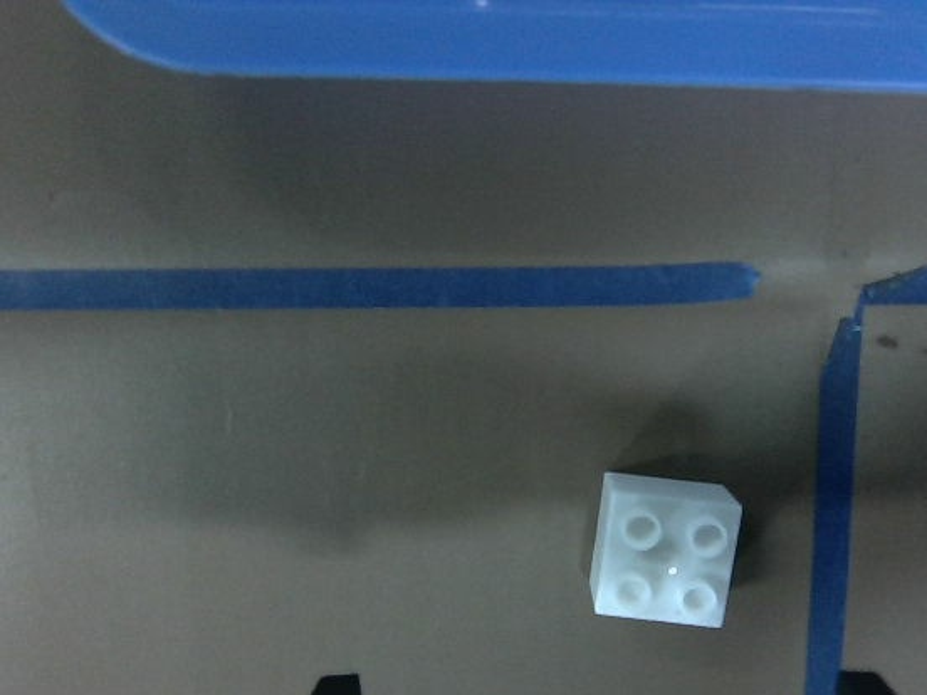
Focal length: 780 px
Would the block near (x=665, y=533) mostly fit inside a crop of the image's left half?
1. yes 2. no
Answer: 2
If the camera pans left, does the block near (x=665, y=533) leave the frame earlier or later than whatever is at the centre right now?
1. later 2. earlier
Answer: 2
